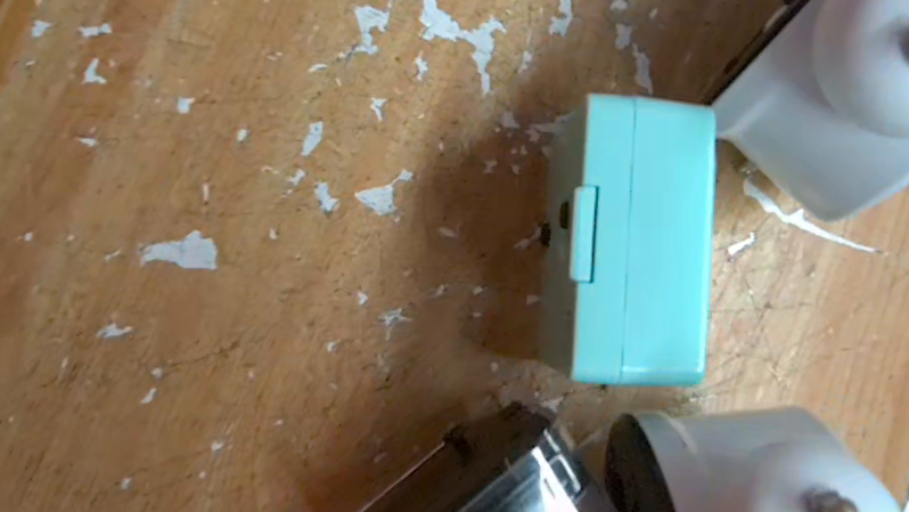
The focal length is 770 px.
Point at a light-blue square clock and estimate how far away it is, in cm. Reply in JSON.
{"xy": [633, 154], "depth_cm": 16.8}
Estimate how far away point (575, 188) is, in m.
0.170
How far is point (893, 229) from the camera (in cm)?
24.8
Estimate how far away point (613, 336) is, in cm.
16.4
